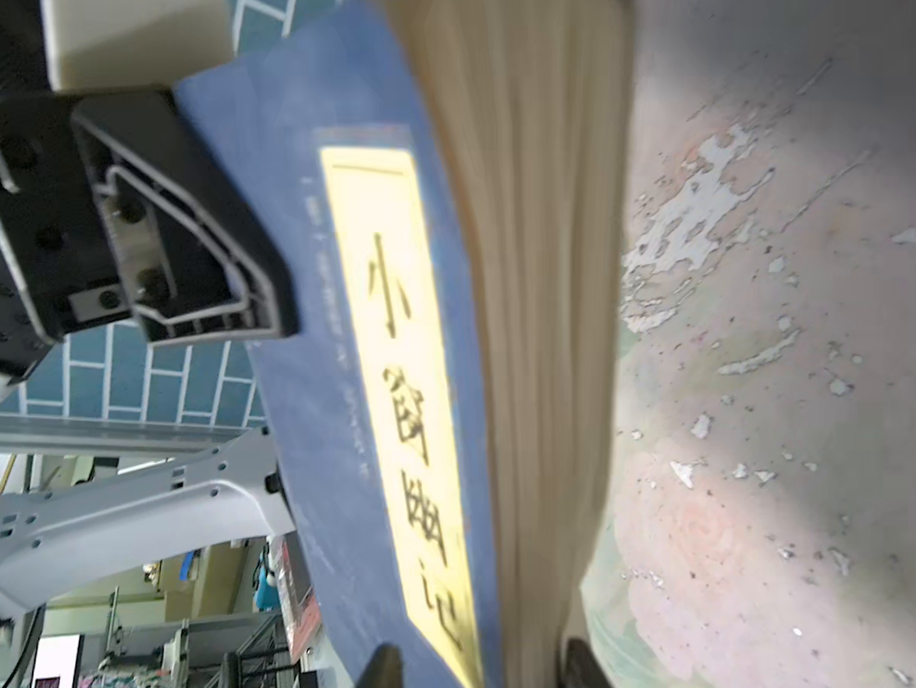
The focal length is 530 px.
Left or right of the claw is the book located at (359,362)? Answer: left
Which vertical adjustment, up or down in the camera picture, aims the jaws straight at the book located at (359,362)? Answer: up
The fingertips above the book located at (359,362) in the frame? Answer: no
